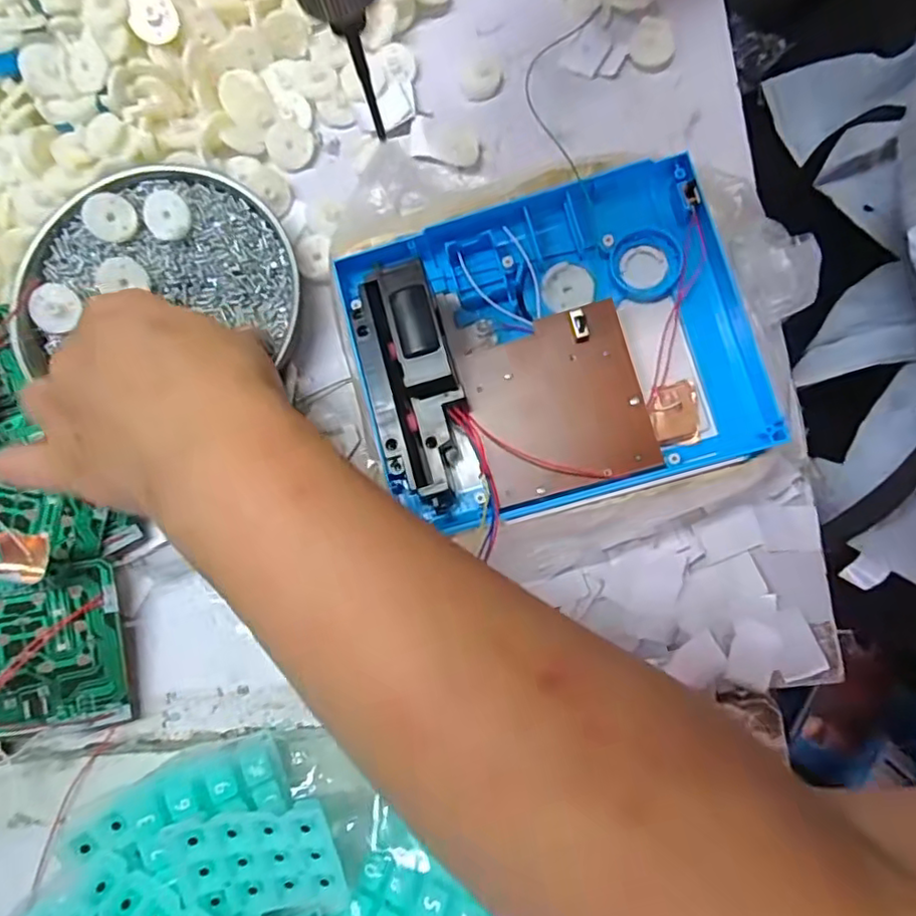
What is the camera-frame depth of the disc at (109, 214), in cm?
30.5
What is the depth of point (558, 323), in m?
0.238
